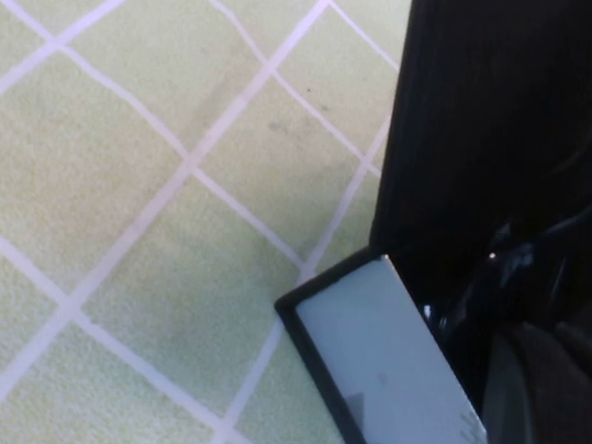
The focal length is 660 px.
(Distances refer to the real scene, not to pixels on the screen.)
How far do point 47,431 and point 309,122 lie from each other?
0.11 metres

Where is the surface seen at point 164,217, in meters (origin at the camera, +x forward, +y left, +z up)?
(0.144, 0.029, 0.001)

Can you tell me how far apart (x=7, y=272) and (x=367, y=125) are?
11.6cm

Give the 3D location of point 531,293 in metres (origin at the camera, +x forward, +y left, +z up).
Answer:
(0.164, -0.058, -0.018)

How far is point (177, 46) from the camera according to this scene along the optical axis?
0.546 feet

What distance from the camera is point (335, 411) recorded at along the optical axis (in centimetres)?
14.8

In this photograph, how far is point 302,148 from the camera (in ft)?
0.59

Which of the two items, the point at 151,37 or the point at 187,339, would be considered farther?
the point at 151,37

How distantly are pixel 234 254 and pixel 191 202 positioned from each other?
1.5cm

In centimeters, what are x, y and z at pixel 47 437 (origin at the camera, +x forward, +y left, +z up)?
(11.3, 4.2, -3.7)

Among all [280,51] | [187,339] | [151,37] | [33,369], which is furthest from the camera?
[280,51]

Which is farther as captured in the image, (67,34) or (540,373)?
(67,34)

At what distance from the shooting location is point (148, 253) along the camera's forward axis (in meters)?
0.14

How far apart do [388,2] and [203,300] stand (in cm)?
14.4

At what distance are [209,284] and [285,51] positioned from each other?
8.0cm

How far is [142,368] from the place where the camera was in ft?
0.42

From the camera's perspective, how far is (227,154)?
16.3 cm

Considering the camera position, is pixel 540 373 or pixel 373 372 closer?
pixel 540 373

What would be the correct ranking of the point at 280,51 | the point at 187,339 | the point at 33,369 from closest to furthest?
the point at 33,369
the point at 187,339
the point at 280,51

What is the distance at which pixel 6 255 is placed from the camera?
0.395 feet

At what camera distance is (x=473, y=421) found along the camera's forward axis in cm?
12.9

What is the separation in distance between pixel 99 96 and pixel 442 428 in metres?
0.10

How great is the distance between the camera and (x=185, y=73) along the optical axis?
16.4 cm
